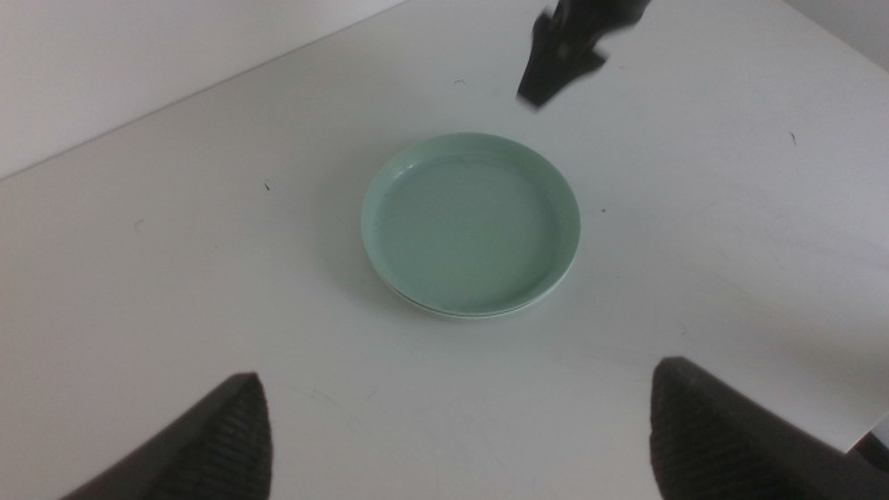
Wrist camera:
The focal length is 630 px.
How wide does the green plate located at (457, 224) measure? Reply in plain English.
7 in or so.
